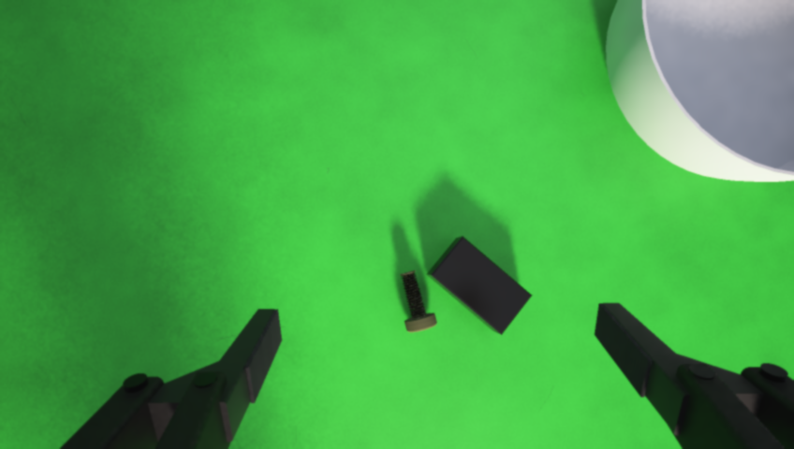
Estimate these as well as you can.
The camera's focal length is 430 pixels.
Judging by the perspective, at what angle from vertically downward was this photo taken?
approximately 8 degrees
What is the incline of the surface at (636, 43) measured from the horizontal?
approximately 86 degrees
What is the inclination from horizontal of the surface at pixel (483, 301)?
approximately 0 degrees
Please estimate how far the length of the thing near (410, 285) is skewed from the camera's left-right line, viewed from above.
approximately 75 degrees
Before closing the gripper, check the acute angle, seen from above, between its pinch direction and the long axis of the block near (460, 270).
approximately 41 degrees
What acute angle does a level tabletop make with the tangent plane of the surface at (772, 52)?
approximately 0 degrees
